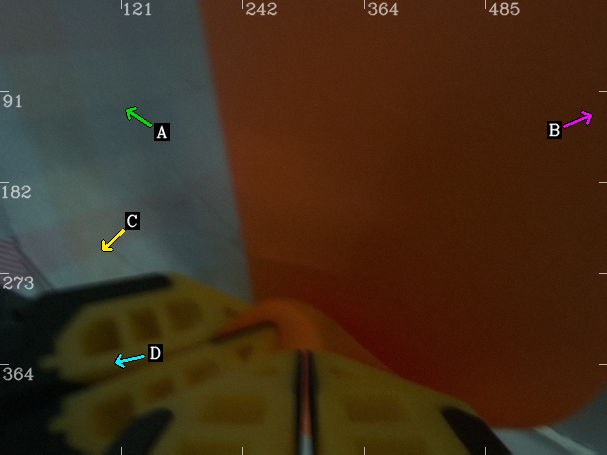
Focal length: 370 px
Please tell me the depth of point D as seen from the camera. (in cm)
10.0

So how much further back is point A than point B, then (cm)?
10.0

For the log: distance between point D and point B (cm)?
11.5

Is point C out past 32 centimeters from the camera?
no

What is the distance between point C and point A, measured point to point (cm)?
13.2

